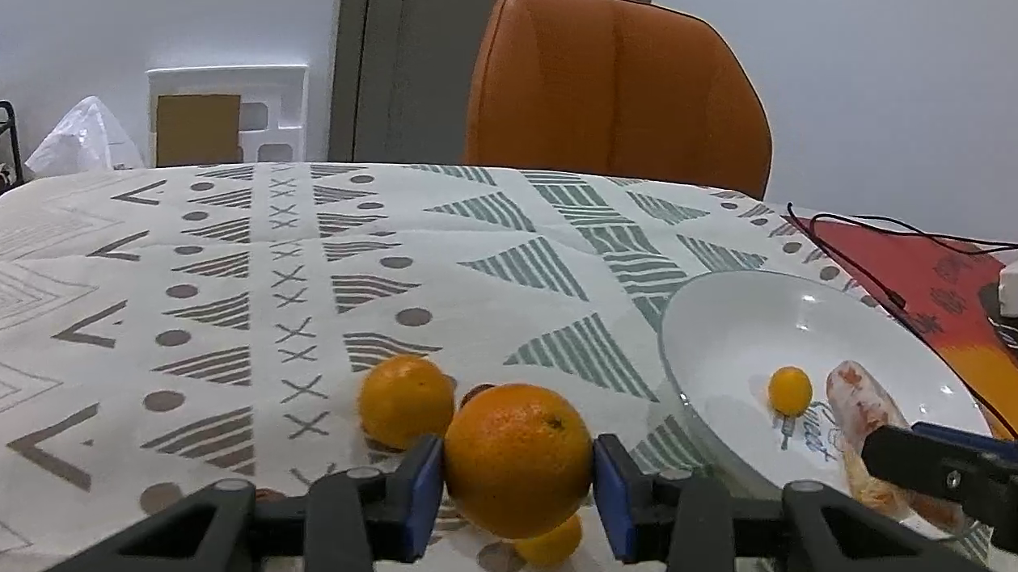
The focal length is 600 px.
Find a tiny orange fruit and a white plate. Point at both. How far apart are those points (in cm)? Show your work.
Tiny orange fruit: at (404, 398), depth ≈ 23.2 cm
White plate: at (728, 329), depth ≈ 33.3 cm
Difference in the image plane ≈ 16.7 cm
Depth difference = 33.3 - 23.2 = 10.1 cm
Total distance = √(difference in the image plane² + depth difference²) = √(16.7² + 10.1²) = 19.5 cm
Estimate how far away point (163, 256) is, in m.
0.322
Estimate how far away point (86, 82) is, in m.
1.283
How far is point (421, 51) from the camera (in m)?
1.566
